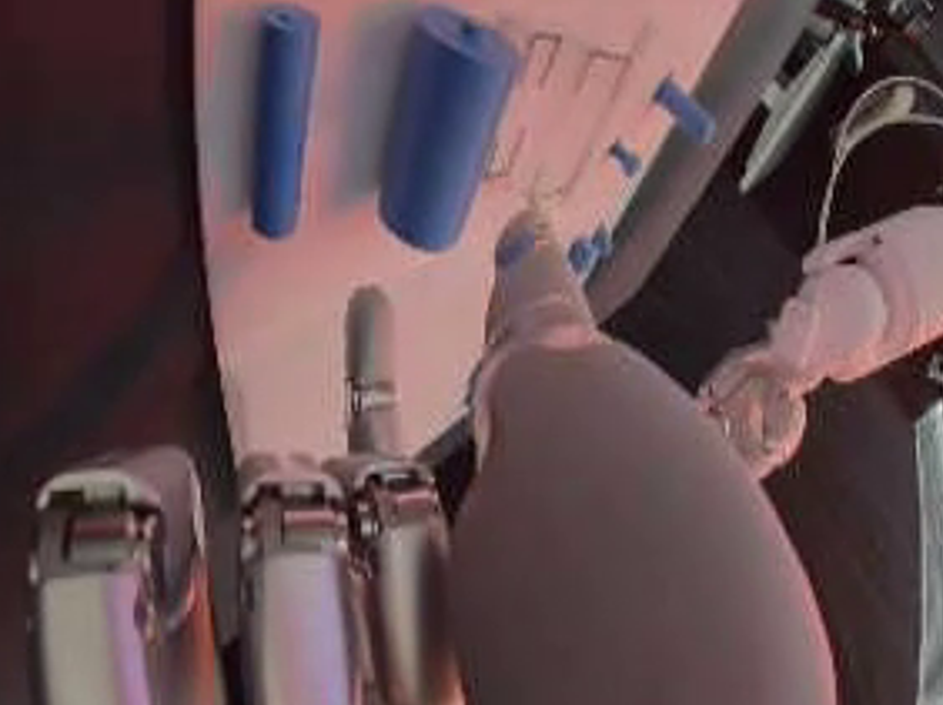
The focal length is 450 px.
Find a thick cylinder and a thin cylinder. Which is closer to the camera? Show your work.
Thick cylinder: at (446, 128), depth ≈ 12.1 cm
Thin cylinder: at (279, 115), depth ≈ 9.1 cm
Depths: 9.1 < 12.1
Closer: thin cylinder
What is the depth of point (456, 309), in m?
0.28
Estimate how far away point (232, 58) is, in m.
0.09
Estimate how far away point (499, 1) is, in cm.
13.3
